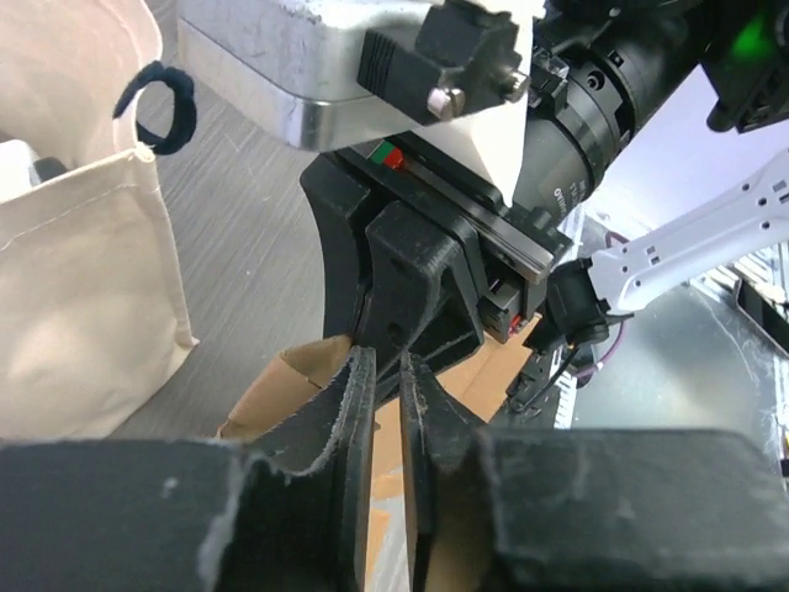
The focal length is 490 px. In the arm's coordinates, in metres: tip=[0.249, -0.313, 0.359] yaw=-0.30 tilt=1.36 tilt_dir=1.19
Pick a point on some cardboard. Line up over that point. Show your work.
Cardboard: at (302, 370)
Where the gripper would land: (370, 371)
Offset right in the picture ≈ -0.024 m
Offset up in the picture ≈ -0.004 m
Picture right, in the arm's axes = (cos(yaw), sin(yaw)) = (cos(-0.30), sin(-0.30)) = (0.955, -0.296)
Picture up, in the arm's axes = (-sin(yaw), cos(yaw)) = (0.296, 0.955)
Move = offset right * picture right + offset up * picture up = -0.024 * (0.955, -0.296) + (-0.004) * (0.296, 0.955) = (-0.024, 0.003) m
New position = tip + move = (0.249, -0.313) + (-0.024, 0.003) = (0.225, -0.310) m
Length of the move = sqrt((-0.024)^2 + 0.003^2) = 0.024 m
Lined up before the move (within 0.02 m)? 0.024 >= 0.02, so no
